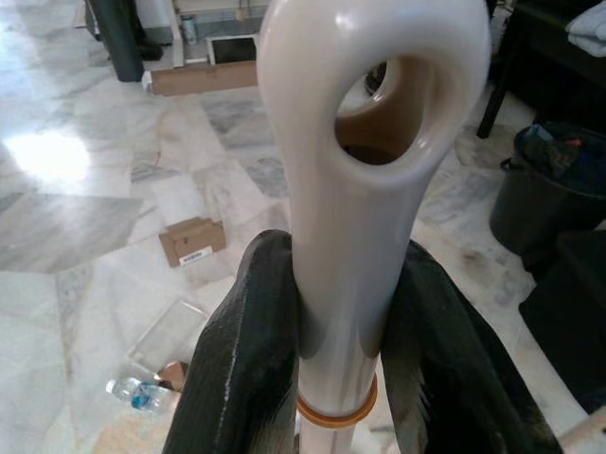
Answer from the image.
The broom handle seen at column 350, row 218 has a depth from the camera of 60 mm.
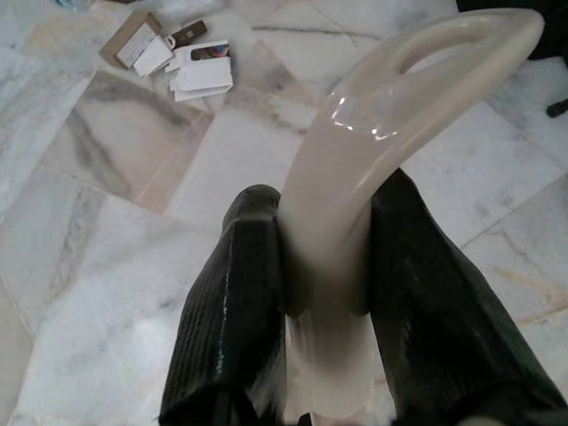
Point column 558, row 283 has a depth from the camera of 661 mm.
